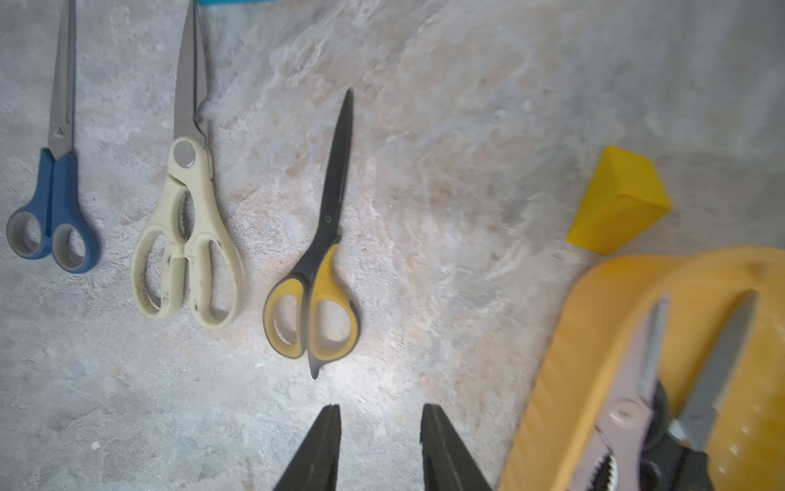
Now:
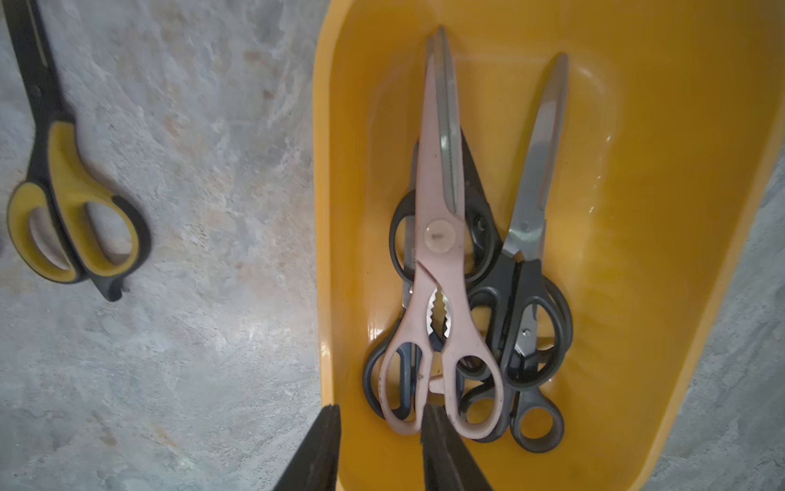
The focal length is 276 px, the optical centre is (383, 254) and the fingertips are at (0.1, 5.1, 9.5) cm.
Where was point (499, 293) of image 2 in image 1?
[661, 473]
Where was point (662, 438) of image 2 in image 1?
out of view
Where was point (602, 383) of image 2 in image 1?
out of view
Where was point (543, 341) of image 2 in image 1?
out of view
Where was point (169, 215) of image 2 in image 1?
[381, 322]
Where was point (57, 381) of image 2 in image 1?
[230, 423]
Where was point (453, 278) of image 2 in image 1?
[628, 451]
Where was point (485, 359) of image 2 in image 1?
out of view
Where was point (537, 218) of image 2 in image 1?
[708, 414]
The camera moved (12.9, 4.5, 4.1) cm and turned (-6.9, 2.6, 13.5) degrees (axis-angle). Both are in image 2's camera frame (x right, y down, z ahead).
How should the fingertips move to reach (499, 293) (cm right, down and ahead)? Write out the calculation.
Same point in image 1: (661, 473)
Lens distortion: small
Corrected for the turn = (661, 473) rotated by (6.9, -2.6, -13.5) degrees = (654, 356)
Parallax in x = 654 − 499 = 155 px
Pixels from centre = 654 − 383 = 271 px
Depth = (focal length × move right − pixels from centre × move ahead) ÷ parallax = (276 × 12.9 − 271 × 4.1) ÷ 155 = (3560.4 − 1111.1) ÷ 155 = 2449.3 ÷ 155 = 15.8 cm
Right of the camera = (x − centre x) × depth ÷ focal length = (499 − 383) × 15.8 ÷ 276 = 6.6 cm
Down from the camera = (y − centre y) × depth ÷ focal length = (293 − 254) × 15.8 ÷ 276 = 2.2 cm
From the fingertips = (right, down, depth) − fingertips = (6.6, 2.2, 15.8) − (0.1, 5.1, 9.5) = (6.5, -2.9, 6.3) cm
Would closing now pinch that exact spot? no
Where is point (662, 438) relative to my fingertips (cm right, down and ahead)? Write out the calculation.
Same point in image 1: out of view, so can't triangulate
Estimated depth ≈ 13.2 cm
Right of the camera ≈ 13.4 cm
Down from the camera ≈ 8.3 cm
From the fingertips = (right, down, depth) − fingertips = (13.4, 8.3, 13.2) − (0.1, 5.1, 9.5) = (13.3, 3.2, 3.7) cm
Would closing now pinch that exact spot? no
